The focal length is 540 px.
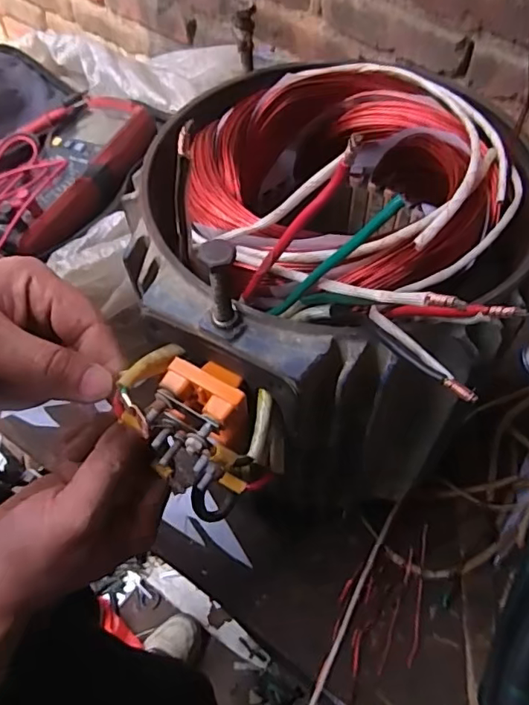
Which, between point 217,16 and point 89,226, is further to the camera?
point 217,16

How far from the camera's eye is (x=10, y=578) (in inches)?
10.52

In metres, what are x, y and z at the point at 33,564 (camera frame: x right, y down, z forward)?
(-0.114, 0.105, 0.267)

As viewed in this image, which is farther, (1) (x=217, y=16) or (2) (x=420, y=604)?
(1) (x=217, y=16)

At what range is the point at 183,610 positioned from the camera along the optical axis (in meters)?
1.18

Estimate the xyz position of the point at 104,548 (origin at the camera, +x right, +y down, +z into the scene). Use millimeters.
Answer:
(-86, 106, 289)

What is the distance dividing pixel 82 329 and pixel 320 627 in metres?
0.29

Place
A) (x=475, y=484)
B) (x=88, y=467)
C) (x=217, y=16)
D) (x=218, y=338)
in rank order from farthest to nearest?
1. (x=217, y=16)
2. (x=475, y=484)
3. (x=88, y=467)
4. (x=218, y=338)

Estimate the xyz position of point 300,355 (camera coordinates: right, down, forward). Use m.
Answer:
(0.016, 0.001, 0.241)

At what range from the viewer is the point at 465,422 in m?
0.49

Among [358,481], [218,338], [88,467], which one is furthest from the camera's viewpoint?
[358,481]

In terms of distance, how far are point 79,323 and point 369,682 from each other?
1.080ft

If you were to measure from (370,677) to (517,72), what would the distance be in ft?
2.19

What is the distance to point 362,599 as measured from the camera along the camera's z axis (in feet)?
1.36

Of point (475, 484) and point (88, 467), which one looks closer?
point (88, 467)

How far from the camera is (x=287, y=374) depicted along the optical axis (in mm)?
237

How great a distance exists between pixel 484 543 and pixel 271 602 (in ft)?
0.58

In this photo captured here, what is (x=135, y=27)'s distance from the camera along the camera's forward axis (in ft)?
3.57

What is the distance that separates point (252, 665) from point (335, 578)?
84.6 centimetres

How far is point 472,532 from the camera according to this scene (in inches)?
17.09

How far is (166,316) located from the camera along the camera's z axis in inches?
10.11

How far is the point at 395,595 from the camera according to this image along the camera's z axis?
0.42 metres

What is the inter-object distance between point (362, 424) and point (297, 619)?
218mm
